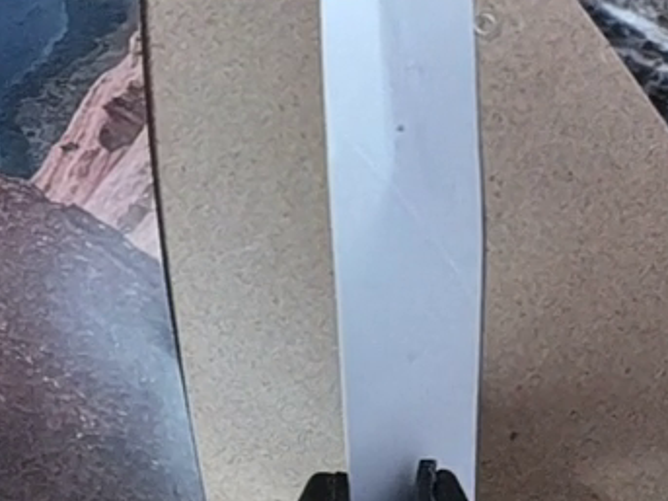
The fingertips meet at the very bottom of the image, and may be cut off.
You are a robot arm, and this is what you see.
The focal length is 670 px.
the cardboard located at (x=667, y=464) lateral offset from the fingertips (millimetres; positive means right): 47
